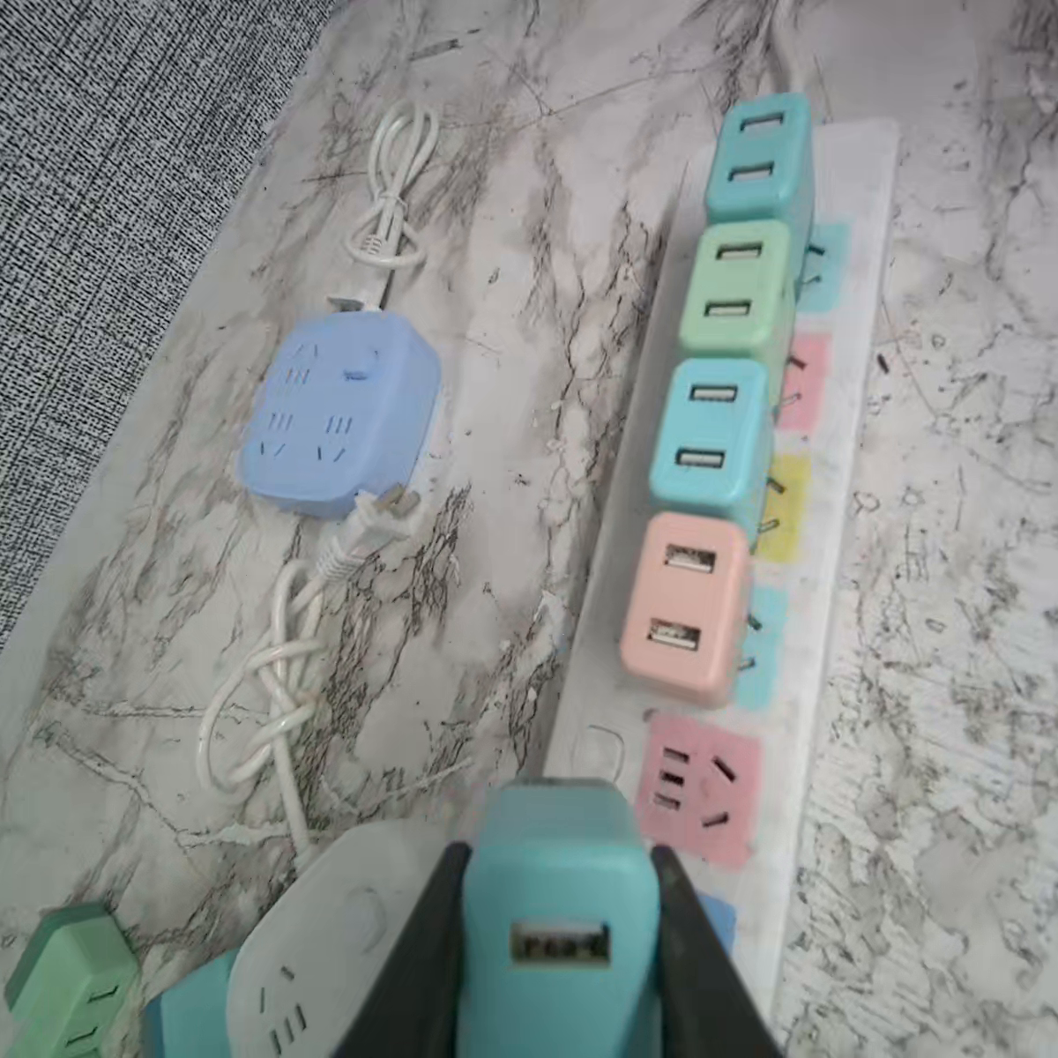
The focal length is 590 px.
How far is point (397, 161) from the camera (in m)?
0.363
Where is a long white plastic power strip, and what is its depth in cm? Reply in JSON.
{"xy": [608, 707], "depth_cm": 18.3}
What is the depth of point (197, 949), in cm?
25.2
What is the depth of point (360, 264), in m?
0.333
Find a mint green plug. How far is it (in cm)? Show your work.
Location: (73, 979)
Edge pixels: (19, 962), (117, 1012)
Size in the image = √((117 - 19)² + (1012 - 962)²) = 110 px
Real size ≈ 4.6 cm
Depth = focal length × real size / size in the image = 590 × 4.6 / 110 = 24.7 cm
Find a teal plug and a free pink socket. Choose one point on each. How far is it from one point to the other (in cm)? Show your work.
Teal plug: pixel (708, 472), depth ≈ 14.9 cm
Free pink socket: pixel (684, 622), depth ≈ 13.9 cm
Difference in the image plane ≈ 3.5 cm
Depth difference = 14.9 - 13.9 = 1.0 cm
Total distance = √(difference in the image plane² + depth difference²) = √(3.5² + 1.0²) = 3.6 cm
